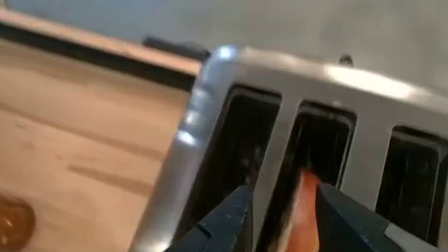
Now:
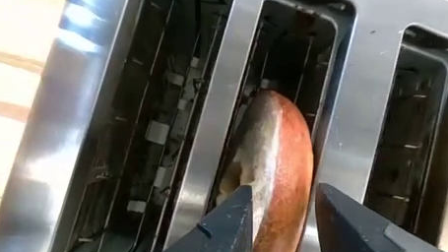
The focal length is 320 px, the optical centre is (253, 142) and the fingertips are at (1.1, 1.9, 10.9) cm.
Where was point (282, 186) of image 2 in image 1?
[298, 224]
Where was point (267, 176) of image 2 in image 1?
[294, 222]
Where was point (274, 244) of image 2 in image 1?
out of view
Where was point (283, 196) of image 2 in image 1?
[299, 232]
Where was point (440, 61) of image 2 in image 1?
[432, 148]
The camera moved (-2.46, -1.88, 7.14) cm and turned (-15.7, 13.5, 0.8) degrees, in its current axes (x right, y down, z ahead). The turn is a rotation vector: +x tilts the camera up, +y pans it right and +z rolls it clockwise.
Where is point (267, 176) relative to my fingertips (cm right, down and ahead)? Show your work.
Same point in image 1: (294, 222)
Lens distortion: small
Corrected for the turn = (294, 222) rotated by (15.7, -13.5, -0.8) degrees = (218, 132)
Shift in x = 218 - 267 = -49 px
Pixels from centre = 218 - 253 = -35 px
Depth = (focal length * move right - pixels from centre * move ahead) / shift = (320 * (-2.46) - (-35) * 7.14) / (-49) = (-787.2 - (-249.9)) / (-49) = -537.3 / (-49) = 11.0 cm
Right of the camera = (x - centre x) * depth / focal length = (267 - 253) * 11.0 / 320 = 0.5 cm
Down from the camera = (y - centre y) * depth / focal length = (176 - 142) * 11.0 / 320 = 1.2 cm
From the fingertips = (right, down, depth) - fingertips = (0.5, 1.2, 11.0) - (1.1, 1.9, 10.9) = (-0.6, -0.7, 0.1) cm
Between the fingers? yes
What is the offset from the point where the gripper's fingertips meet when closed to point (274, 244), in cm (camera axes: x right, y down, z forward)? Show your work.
Same point in image 1: out of view, so can't triangulate
Estimated depth: about 11.1 cm
Right of the camera = (x - centre x) * depth / focal length = (274 - 253) * 11.1 / 320 = 0.7 cm
Down from the camera = (y - centre y) * depth / focal length = (244 - 142) * 11.1 / 320 = 3.5 cm
From the fingertips = (right, down, depth) - fingertips = (0.7, 3.5, 11.1) - (1.1, 1.9, 10.9) = (-0.4, 1.6, 0.2) cm
Between the fingers? maybe
